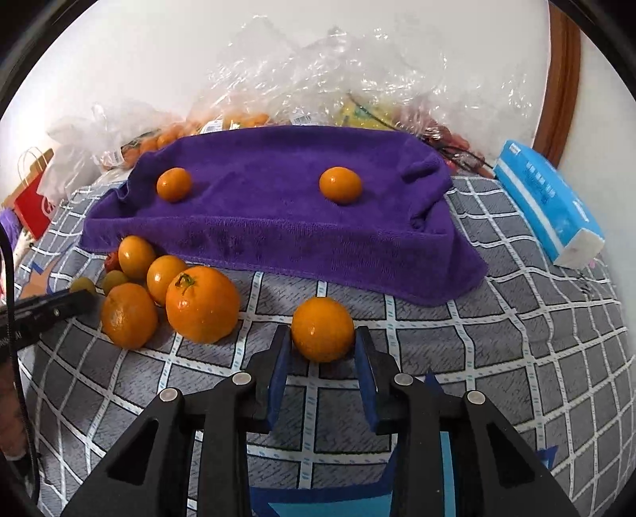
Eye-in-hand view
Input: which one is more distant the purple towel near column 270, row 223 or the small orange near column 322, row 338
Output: The purple towel, by depth.
